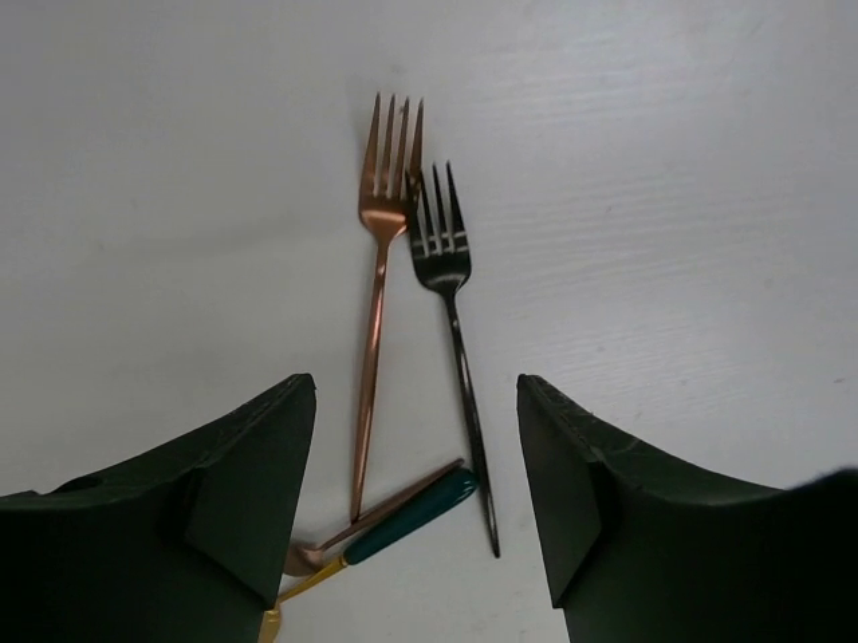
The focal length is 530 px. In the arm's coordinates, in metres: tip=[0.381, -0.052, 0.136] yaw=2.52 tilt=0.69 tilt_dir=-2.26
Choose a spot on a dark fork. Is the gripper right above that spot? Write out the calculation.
Dark fork: at (439, 247)
Going straight down, the gripper lands at: (408, 318)
Error right in the image ≈ 0.015 m
Error up in the image ≈ 0.034 m
Image right, in the arm's axes = (cos(yaw), sin(yaw)) = (cos(2.52), sin(2.52)) = (-0.813, 0.582)
Image up, in the arm's axes = (-sin(yaw), cos(yaw)) = (-0.582, -0.813)
Move = error right × image right + error up × image up = 0.015 × (-0.813, 0.582) + 0.034 × (-0.582, -0.813) = (-0.032, -0.019) m
New position = tip + move = (0.381, -0.052) + (-0.032, -0.019) = (0.349, -0.071) m
Distance to move = √((-0.032)² + (-0.019)²) = 0.037 m
Lined up (within 0.02 m)? 0.037 ≥ 0.02, so no
